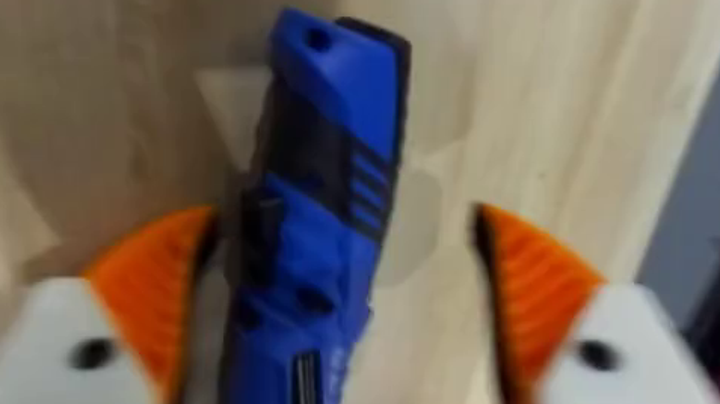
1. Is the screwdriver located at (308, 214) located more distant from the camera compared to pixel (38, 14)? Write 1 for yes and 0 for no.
1
